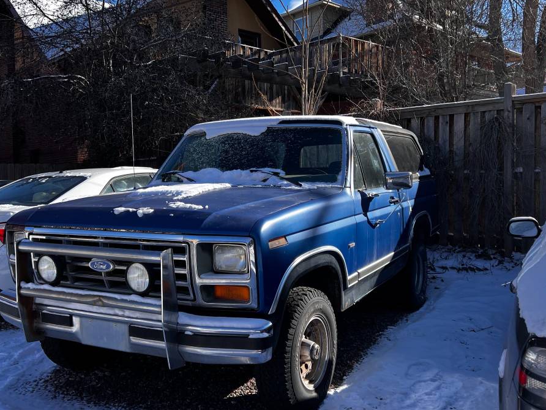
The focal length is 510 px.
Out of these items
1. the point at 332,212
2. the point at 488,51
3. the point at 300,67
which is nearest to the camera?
the point at 332,212

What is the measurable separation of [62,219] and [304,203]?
156cm

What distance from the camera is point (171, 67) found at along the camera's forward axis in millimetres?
11297

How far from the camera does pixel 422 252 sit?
18.9 ft

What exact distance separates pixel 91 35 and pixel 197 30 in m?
2.40

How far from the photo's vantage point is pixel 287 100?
56.0ft

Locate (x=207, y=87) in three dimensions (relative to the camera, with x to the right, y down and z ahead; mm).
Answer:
(-1662, -3002, 12847)

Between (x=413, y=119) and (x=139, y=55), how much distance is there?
21.3 ft

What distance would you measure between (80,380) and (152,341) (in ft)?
5.09

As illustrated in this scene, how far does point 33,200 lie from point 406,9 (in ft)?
32.1

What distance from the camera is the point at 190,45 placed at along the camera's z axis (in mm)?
11656

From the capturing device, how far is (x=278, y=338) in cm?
301

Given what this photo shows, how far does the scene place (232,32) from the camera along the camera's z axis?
19.0 meters

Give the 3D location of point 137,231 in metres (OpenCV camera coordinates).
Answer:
(-0.79, 0.15, 2.98)

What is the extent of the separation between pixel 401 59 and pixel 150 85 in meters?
5.70

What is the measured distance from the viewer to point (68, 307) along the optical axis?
3.19m

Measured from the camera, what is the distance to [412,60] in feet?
38.2

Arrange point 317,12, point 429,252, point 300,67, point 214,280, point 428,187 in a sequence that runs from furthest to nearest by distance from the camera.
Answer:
point 317,12, point 300,67, point 429,252, point 428,187, point 214,280

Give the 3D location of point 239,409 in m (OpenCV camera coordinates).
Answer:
(-0.23, 1.39, 3.52)

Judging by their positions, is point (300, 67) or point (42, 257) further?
point (300, 67)

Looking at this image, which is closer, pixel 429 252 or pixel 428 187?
pixel 428 187

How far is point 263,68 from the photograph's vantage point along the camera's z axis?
1281 centimetres
